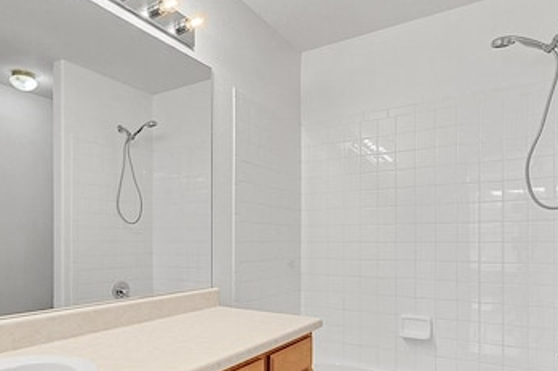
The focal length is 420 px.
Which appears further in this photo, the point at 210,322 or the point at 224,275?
the point at 224,275

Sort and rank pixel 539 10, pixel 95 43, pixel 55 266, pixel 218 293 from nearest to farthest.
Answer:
pixel 55 266, pixel 95 43, pixel 218 293, pixel 539 10

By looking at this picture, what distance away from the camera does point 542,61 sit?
2.47 metres

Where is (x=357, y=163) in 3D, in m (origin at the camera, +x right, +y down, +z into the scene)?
(0.50, -0.12, 2.89)

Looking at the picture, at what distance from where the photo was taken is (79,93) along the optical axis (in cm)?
152

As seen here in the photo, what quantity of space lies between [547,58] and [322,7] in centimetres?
124

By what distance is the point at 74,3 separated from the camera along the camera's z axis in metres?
1.55

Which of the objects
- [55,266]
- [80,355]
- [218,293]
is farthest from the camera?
[218,293]

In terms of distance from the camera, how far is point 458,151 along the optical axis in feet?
8.55

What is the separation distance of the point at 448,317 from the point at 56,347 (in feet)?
7.01

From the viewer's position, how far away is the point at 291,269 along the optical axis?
282cm

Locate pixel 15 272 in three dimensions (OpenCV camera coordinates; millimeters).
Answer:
(-814, 269, 1210)

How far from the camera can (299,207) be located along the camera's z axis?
302 cm

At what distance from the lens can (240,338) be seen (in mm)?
1332

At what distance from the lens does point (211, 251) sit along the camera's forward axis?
6.82 ft

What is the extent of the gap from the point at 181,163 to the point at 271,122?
895mm

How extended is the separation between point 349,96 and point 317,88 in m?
0.25

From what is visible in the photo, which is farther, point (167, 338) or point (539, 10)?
point (539, 10)

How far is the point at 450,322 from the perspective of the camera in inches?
97.3

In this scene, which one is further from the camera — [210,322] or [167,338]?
[210,322]

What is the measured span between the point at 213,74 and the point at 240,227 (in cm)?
80

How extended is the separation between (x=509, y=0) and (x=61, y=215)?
256 centimetres

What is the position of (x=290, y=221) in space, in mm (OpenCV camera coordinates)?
(63, 262, 2872)
